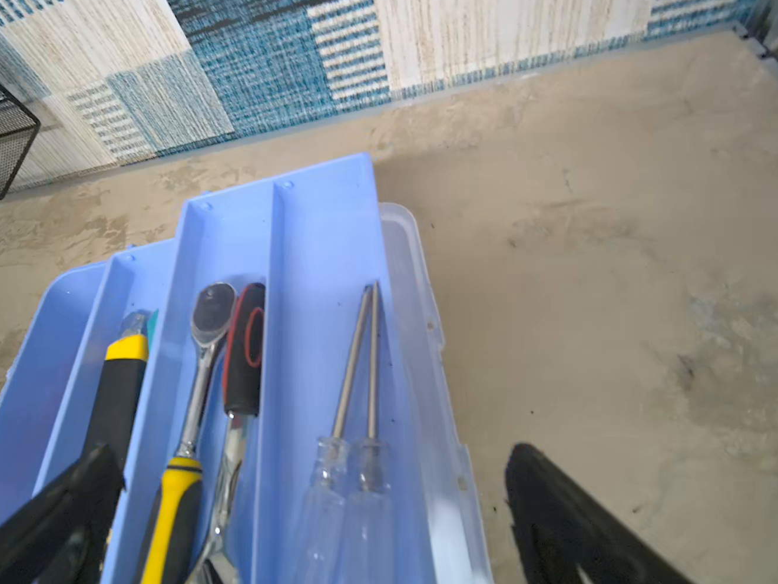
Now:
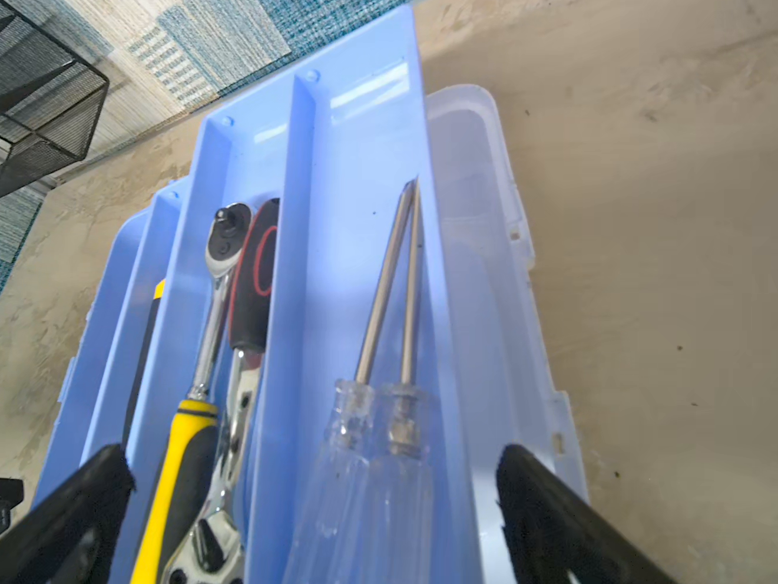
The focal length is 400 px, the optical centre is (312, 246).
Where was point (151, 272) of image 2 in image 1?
[103, 332]
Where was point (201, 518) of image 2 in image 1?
[204, 558]
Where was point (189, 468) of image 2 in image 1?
[182, 518]
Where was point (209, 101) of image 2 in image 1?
[144, 158]
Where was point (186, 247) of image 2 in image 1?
[171, 316]
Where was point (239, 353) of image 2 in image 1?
[231, 415]
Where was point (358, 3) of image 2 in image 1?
[299, 106]
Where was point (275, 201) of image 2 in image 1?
[259, 286]
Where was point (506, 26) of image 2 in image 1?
[417, 155]
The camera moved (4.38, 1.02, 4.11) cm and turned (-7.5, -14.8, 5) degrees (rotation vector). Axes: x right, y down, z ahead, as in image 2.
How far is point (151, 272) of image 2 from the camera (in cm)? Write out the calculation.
Match in image 1: (103, 332)
Lens distortion: small
Corrected for the turn = (103, 332) rotated by (7.5, 14.8, -5) degrees = (229, 285)
Shift in x = 229 - 151 = 78 px
Pixels from centre = 229 - 312 = -83 px
Depth = (focal length * move right - pixels from centre * move ahead) / shift = (400 * 4.38 - (-83) * 4.11) / 78 = (1752 - (-341.13)) / 78 = 2093.13 / 78 = 26.8 cm
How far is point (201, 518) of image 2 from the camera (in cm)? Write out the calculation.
Match in image 1: (204, 558)
Lens distortion: small, but non-square pixels can throw off triangulation
Depth by eye ≈ 12.4 cm
